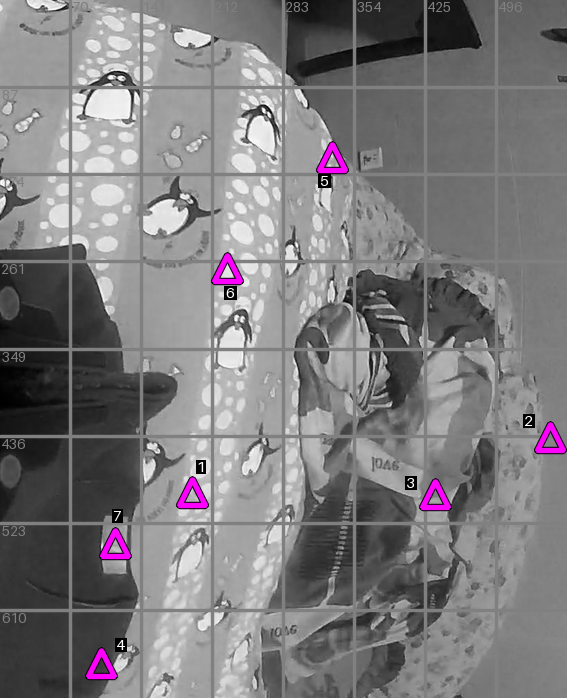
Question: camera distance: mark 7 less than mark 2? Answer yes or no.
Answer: Yes.

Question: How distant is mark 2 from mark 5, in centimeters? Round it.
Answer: 95

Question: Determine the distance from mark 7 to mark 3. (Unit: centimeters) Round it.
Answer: 59

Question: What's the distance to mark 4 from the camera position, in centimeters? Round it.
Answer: 26

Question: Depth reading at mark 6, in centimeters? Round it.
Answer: 33

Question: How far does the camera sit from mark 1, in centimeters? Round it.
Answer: 33

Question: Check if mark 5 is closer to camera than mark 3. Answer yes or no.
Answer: Yes.

